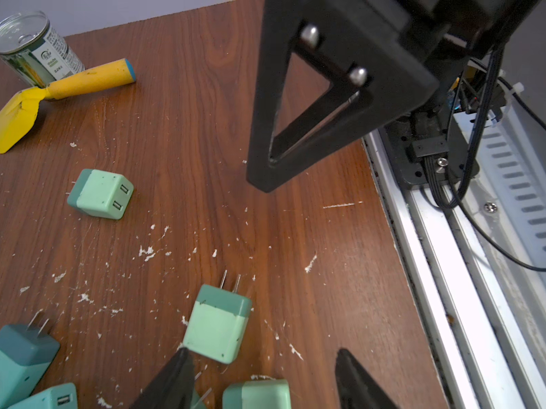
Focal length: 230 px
the mint plug distance along gripper axis (meters)	0.054
left/right shift for the mint plug (meters; count right as positive)	-0.031
